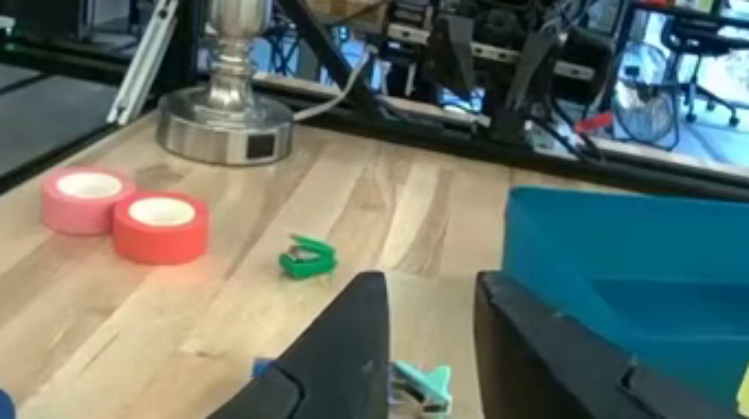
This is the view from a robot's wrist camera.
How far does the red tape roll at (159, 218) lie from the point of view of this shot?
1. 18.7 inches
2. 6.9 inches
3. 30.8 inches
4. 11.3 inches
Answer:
1
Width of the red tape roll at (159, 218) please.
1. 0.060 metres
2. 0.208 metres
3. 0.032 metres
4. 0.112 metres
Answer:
1
